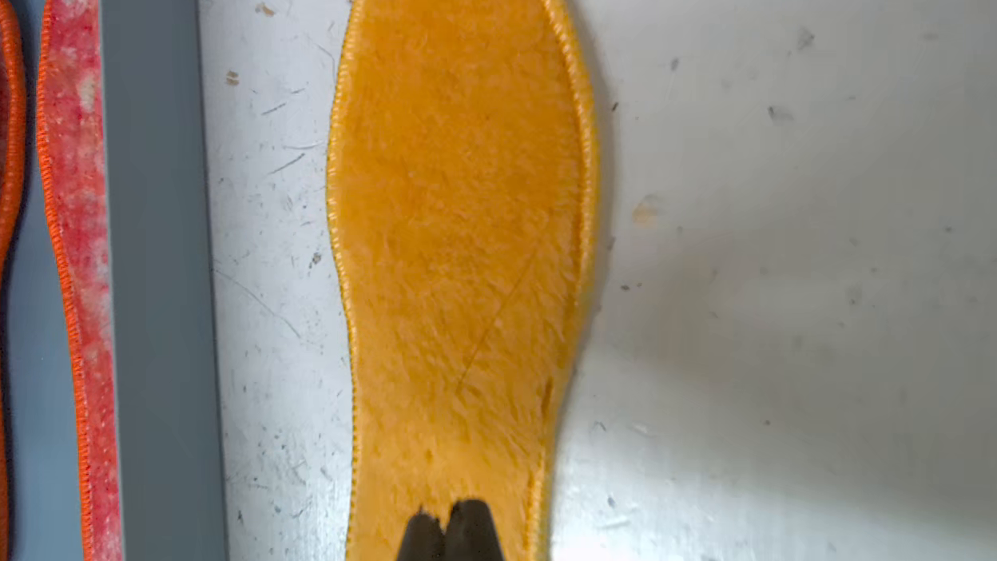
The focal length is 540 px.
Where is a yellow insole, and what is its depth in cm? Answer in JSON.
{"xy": [462, 162], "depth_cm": 14.3}
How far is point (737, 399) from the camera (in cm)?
12.6
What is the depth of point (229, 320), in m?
0.181
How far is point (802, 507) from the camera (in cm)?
12.1
